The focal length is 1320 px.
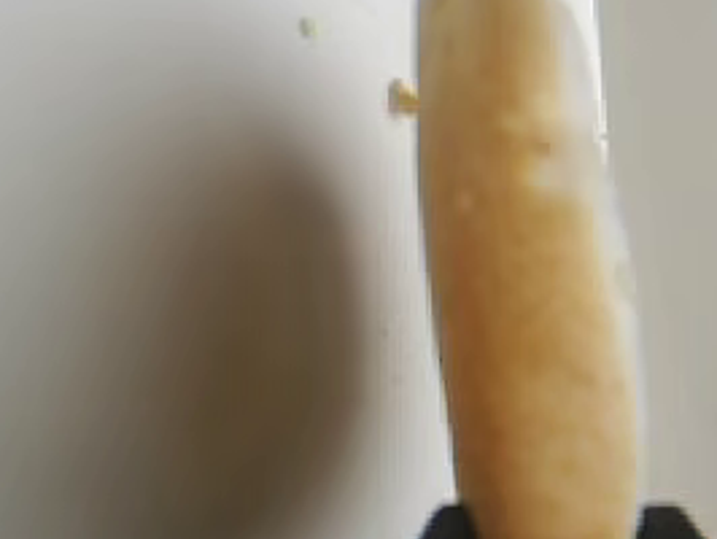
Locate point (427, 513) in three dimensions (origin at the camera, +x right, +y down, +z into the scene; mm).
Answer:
(11, 40, 216)

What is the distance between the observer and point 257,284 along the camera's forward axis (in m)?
0.183

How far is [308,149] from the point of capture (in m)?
0.187

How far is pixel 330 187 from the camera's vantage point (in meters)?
0.191

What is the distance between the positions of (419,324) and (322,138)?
3.6 centimetres

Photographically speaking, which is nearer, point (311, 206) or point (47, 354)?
point (47, 354)

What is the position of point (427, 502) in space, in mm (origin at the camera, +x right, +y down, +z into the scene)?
(11, 38, 215)

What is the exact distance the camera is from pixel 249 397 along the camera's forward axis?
0.184 m

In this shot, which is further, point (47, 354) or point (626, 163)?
point (626, 163)

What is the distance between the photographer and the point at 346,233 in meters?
0.195

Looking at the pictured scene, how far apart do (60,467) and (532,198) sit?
0.084 metres

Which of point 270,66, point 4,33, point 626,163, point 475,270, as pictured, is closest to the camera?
point 475,270

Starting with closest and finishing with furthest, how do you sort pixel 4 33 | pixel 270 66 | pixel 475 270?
pixel 475 270 → pixel 4 33 → pixel 270 66

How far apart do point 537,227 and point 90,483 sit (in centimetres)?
8.5

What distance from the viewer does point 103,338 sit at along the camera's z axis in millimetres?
165

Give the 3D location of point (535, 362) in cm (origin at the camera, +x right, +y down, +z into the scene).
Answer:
(1.3, 0.7, 9.9)

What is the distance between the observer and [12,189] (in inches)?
6.08

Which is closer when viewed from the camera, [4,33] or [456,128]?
[456,128]

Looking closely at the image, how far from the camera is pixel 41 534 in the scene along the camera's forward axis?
0.162 meters

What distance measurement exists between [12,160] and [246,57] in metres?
0.037

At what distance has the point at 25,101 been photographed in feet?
0.508

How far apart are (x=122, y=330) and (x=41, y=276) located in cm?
1.3
